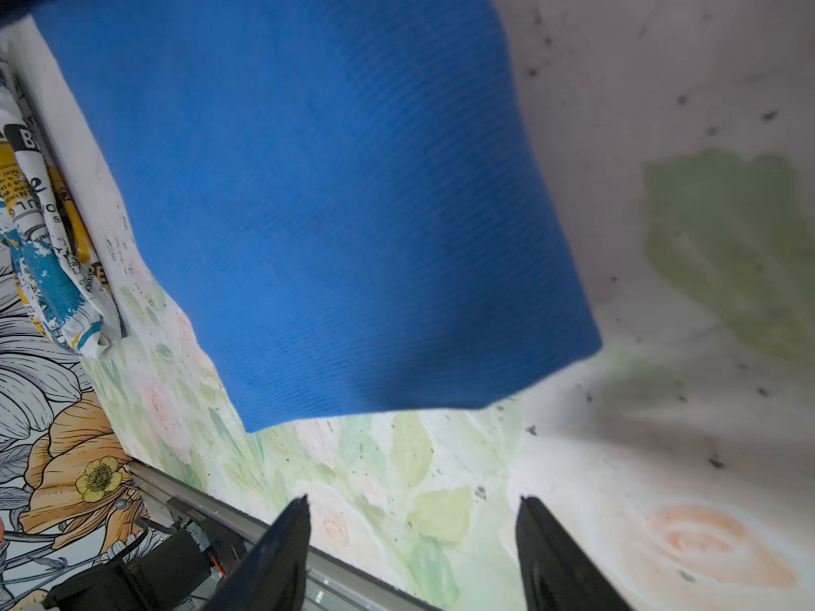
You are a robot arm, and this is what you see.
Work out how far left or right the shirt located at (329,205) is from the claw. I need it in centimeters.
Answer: left 2.1 cm
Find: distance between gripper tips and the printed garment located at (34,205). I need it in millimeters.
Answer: 406 mm
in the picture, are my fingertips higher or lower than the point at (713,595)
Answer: higher
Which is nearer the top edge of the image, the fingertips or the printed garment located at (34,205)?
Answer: the printed garment located at (34,205)
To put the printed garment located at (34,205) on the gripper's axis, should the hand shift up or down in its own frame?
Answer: up
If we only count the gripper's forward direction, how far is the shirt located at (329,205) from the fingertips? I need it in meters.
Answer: 0.032 m
